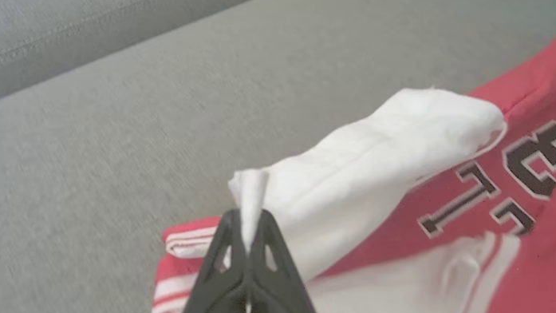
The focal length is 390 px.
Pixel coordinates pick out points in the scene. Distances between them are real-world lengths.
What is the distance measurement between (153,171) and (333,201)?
0.152 m

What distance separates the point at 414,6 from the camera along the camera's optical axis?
39.5 cm

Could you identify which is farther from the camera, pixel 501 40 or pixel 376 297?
pixel 501 40

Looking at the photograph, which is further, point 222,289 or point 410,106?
point 410,106

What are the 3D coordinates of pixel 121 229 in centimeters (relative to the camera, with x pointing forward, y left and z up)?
(21.5, 8.9, -4.2)

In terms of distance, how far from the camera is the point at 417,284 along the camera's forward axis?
20.2 centimetres

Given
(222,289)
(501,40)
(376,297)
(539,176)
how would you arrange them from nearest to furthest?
1. (222,289)
2. (376,297)
3. (539,176)
4. (501,40)

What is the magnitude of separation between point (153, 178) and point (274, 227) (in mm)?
164

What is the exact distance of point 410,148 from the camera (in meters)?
0.143

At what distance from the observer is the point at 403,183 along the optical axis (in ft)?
0.471

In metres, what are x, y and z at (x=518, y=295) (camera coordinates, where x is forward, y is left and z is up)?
(0.201, -0.123, -0.071)

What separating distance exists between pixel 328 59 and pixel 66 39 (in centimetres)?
30.1

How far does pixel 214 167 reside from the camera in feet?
0.810

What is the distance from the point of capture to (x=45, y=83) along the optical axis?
31.9 centimetres

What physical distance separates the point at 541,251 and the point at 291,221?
17.7 centimetres

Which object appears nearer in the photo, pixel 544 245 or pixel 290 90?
pixel 544 245

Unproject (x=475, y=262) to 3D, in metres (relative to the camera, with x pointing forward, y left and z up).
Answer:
(0.210, -0.105, -0.056)

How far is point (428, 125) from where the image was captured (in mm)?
152

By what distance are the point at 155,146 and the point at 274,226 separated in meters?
0.183

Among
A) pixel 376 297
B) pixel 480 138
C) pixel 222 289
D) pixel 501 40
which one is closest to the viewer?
pixel 222 289

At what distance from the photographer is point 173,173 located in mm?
243

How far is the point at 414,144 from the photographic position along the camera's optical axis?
0.475 ft

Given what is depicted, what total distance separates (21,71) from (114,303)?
0.337 metres
